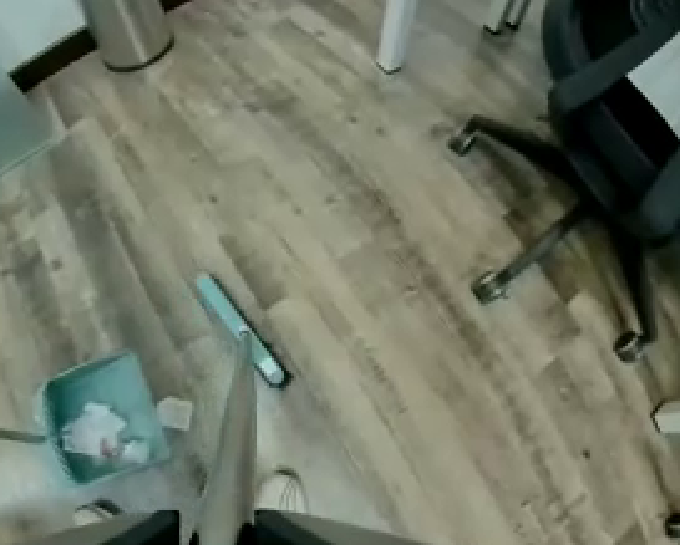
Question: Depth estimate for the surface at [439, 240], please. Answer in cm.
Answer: 85.8 cm

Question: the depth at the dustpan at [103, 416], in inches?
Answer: 23.5 in

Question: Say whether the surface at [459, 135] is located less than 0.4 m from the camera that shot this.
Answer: nope

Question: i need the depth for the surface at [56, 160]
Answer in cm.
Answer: 83.5 cm

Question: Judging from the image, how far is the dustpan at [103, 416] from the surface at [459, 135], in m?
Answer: 1.020 m

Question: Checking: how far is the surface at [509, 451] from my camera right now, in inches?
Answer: 27.7 in

